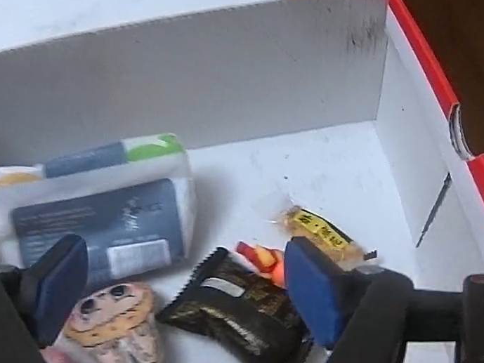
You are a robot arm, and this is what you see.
Work out how far the sachet located at (241,312) is from the camera's viewpoint. (Unit: centimetres)
24.1 cm
What would you say the width of the sachet located at (241,312) is? (Unit: centimetres)
4.0 cm
Can you measure the grey-blue barcoded pouch located at (93,206) to the sachet located at (241,312)? (Unit: centimetres)
9.4 cm
